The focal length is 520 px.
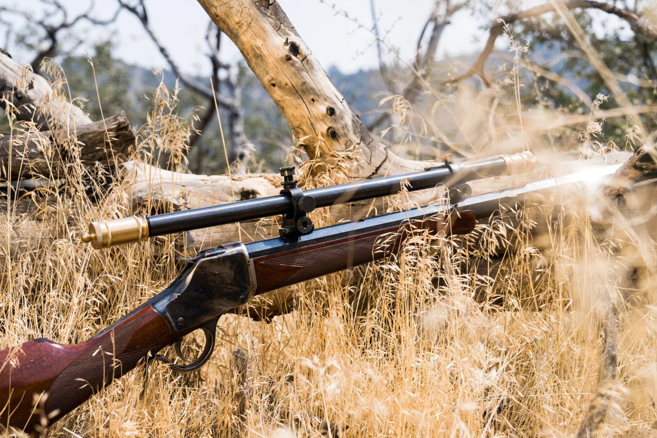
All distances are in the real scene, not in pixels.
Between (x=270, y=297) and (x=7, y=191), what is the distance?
181cm

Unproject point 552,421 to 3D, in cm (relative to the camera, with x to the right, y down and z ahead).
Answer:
(96, 87, 221)

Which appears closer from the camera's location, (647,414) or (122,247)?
(647,414)

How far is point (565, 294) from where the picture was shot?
9.41ft

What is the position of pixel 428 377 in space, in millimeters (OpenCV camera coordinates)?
(398, 628, 2059)

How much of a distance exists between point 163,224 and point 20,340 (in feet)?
3.52

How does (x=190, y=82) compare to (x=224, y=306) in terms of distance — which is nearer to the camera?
(x=224, y=306)

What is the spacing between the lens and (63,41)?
12.9 metres

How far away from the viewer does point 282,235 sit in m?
2.35

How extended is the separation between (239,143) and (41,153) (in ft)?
26.9

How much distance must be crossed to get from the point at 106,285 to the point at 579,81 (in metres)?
9.14

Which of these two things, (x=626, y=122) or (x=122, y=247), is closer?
(x=122, y=247)

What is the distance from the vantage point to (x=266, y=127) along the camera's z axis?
15.7 meters

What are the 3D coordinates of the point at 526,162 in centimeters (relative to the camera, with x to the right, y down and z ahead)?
(106, -30, 277)

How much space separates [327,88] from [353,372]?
1677mm

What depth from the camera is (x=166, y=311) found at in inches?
83.5

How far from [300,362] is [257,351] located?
349 millimetres

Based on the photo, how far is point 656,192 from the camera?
9.68 feet

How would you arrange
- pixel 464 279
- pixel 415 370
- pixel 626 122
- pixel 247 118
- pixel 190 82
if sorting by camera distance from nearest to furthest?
pixel 415 370, pixel 464 279, pixel 626 122, pixel 190 82, pixel 247 118

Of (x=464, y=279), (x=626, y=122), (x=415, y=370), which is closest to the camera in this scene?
(x=415, y=370)

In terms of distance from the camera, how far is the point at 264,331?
2.95m

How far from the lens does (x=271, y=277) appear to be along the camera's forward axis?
231cm

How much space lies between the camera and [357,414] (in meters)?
2.00
